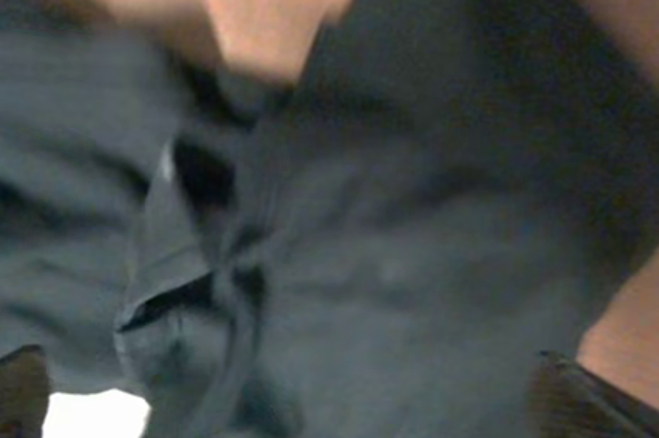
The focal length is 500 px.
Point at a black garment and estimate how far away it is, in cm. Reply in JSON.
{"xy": [428, 215], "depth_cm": 22.1}
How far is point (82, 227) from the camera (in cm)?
20.8
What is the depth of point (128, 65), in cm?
19.5
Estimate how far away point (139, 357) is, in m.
0.214
